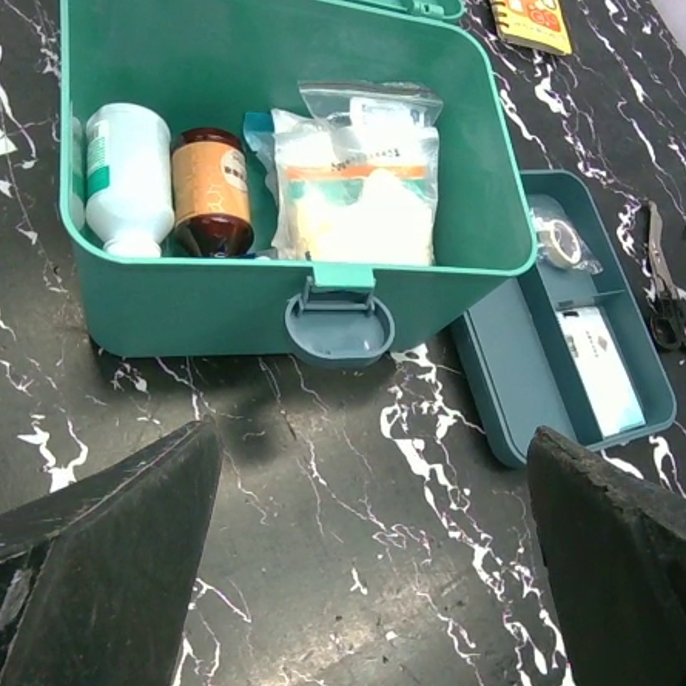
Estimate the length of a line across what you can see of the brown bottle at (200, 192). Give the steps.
True size: about 4.0 cm
Edge pixels: (175, 193), (247, 191)
Size in the image = sqrt((247 - 175)^2 + (193 - 191)^2) = 72 px
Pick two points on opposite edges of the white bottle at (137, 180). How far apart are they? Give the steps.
True size: about 4.2 cm
Edge pixels: (88, 180), (170, 180)
Size in the image = 170 - 88 = 82 px
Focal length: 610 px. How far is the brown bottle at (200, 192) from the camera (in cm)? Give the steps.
Depth = focal length * true size / size in the image = 610 * 4.0 / 72 = 33.9 cm
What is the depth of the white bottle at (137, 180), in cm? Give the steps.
Depth = focal length * true size / size in the image = 610 * 4.2 / 82 = 31.2 cm
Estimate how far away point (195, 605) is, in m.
0.305
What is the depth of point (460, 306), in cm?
32.7
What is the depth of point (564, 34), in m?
0.568
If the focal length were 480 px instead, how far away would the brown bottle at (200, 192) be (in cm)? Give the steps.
Depth = focal length * true size / size in the image = 480 * 4.0 / 72 = 26.7 cm
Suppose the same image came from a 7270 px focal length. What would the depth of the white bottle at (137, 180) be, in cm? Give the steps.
Depth = focal length * true size / size in the image = 7270 * 4.2 / 82 = 372.4 cm
